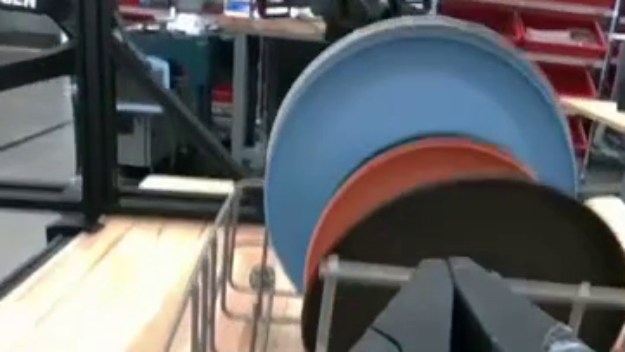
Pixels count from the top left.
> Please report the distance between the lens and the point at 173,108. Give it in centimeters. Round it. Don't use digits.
Seventy-four centimetres.
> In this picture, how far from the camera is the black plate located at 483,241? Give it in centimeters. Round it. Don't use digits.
Twenty-nine centimetres.
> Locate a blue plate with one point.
423,92
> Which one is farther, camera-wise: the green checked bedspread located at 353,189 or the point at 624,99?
Can't see any green checked bedspread.
